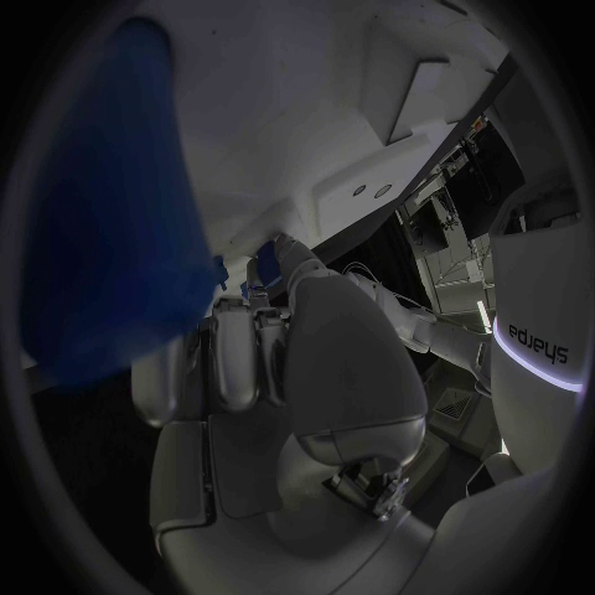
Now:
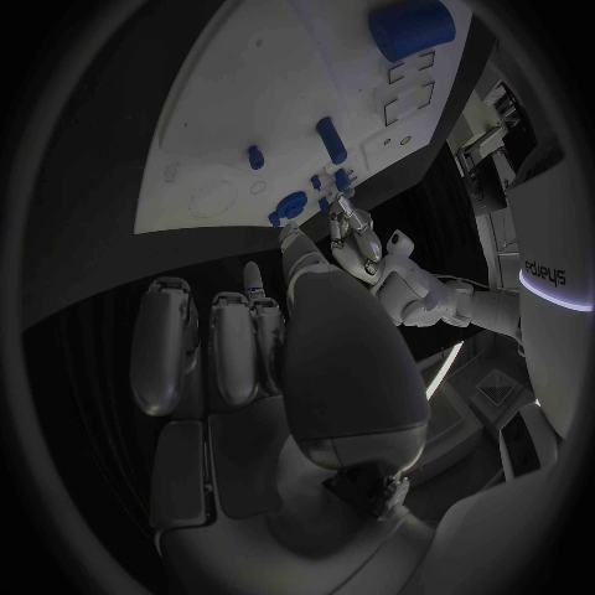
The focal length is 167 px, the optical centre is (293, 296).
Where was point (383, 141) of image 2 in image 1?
[354, 192]
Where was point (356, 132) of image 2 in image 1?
[306, 157]
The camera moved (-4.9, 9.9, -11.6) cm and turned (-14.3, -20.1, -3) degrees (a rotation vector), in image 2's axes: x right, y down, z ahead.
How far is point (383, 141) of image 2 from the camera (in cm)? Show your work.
Match in image 1: (354, 192)
Lens distortion: too large to triangulate
Depth by eye ≈ 19.2 cm
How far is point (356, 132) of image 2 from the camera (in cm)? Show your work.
Match in image 1: (306, 157)
Lens distortion: too large to triangulate
Depth by eye ≈ 16.9 cm
